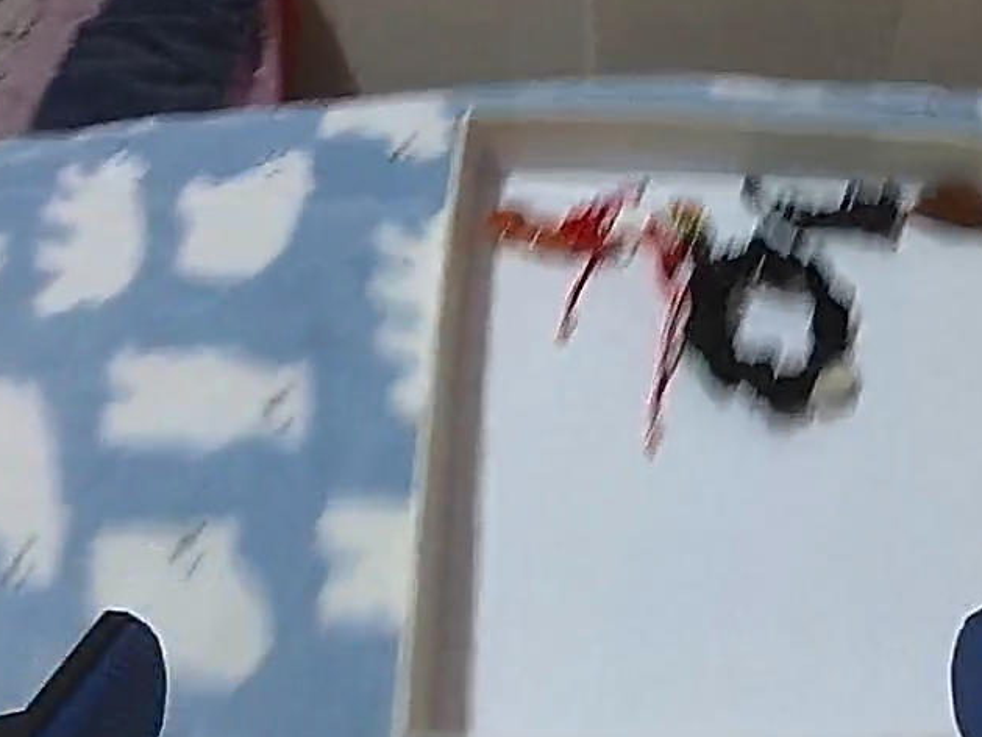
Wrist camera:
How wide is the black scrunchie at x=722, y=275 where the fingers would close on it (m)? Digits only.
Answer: 0.06
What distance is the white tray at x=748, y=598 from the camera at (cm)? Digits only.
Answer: 28
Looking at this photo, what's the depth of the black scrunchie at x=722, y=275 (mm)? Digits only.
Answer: 331
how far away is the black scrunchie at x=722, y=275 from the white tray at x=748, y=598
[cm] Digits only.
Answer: 11
